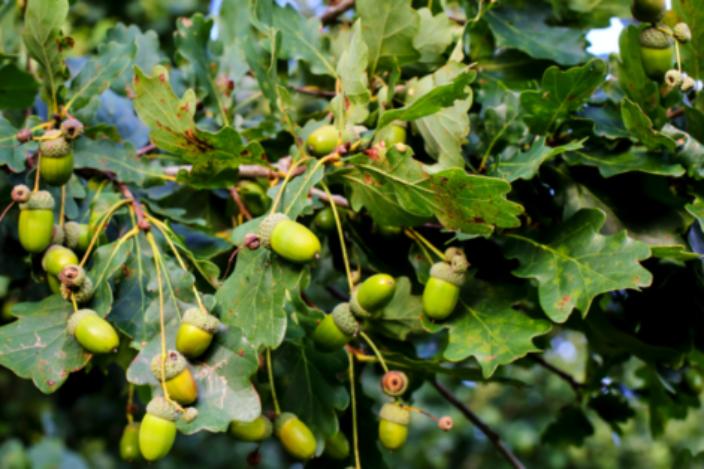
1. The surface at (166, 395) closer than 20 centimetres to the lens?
no
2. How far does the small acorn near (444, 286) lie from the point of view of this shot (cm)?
38.0 centimetres
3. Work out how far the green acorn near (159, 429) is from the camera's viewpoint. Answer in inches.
13.6 inches
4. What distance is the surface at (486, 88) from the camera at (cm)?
44.9 centimetres
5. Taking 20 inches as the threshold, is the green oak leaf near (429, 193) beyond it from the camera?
no
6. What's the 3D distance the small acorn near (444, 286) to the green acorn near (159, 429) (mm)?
139 millimetres
